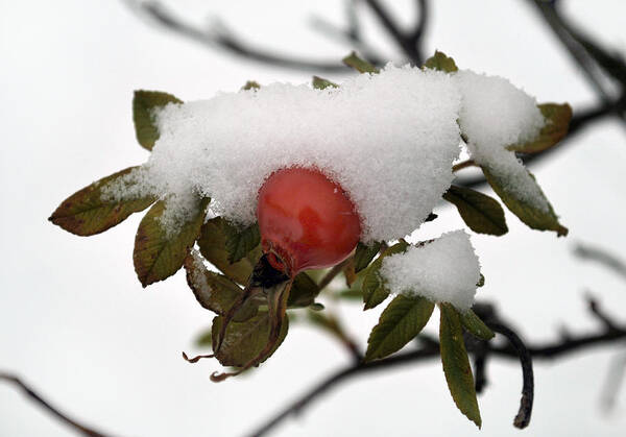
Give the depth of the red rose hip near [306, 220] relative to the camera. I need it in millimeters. 204 millimeters from the camera.
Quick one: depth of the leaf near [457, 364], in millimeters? It's roughly 220 millimeters from the lens.
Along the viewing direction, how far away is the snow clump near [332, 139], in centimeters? Estimated at 21.4 centimeters.
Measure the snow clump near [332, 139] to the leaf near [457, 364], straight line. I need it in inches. roughly 2.2 inches
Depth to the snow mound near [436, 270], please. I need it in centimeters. Depth: 21.7 centimeters.
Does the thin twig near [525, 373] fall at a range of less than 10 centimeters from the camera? No.
